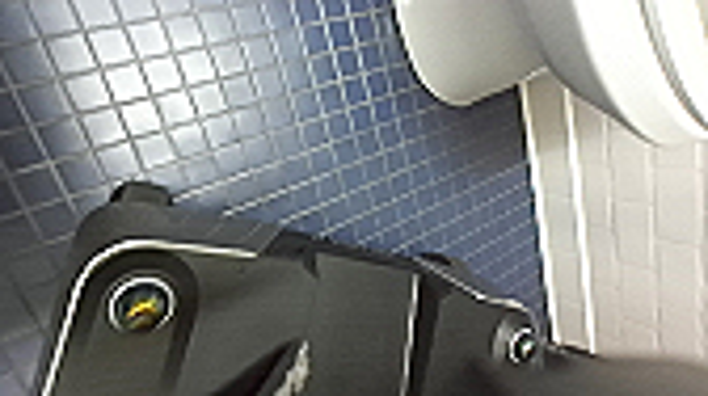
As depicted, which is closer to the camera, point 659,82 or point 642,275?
point 659,82

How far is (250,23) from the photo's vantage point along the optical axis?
627mm

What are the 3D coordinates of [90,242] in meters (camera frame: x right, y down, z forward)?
(-0.240, 0.031, 0.348)

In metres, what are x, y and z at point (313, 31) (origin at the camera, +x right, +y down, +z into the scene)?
(-0.063, -0.317, 0.675)

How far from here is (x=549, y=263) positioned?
1036mm

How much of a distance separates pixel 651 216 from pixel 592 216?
0.405 feet

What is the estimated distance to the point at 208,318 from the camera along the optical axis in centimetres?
35.2

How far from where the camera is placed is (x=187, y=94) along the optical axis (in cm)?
59.7

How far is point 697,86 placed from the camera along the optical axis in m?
0.407

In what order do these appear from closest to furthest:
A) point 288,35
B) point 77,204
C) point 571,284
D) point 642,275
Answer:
point 77,204
point 288,35
point 642,275
point 571,284

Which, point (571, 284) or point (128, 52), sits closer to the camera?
point (128, 52)

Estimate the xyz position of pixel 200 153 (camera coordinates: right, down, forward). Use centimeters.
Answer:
(-24.3, -8.9, 61.7)

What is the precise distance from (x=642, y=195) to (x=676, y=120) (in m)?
0.406

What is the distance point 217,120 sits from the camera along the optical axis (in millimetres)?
622

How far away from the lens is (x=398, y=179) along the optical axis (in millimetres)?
795

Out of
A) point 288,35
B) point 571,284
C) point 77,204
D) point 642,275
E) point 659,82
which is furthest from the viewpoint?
point 571,284

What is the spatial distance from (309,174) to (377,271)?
267 mm

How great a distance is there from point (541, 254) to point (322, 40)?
0.809 meters

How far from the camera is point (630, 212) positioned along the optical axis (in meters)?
0.804

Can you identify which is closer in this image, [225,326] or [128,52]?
[225,326]

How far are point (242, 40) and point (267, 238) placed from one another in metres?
0.372

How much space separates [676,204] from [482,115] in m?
0.412

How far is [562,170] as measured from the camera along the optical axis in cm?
90.7
